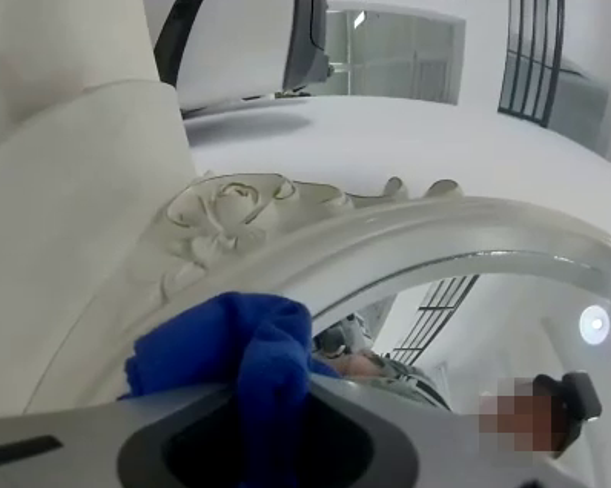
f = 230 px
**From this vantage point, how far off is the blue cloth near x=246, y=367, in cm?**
roughly 8.0 centimeters

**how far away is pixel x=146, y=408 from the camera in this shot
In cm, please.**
roughly 5.6 centimeters

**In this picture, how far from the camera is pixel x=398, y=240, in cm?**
roughly 16.3 centimeters

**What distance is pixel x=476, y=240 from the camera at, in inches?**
roughly 7.5 inches

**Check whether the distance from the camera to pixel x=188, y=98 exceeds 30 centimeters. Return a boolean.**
true

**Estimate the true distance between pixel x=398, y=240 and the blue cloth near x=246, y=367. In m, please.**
roughly 0.132 meters

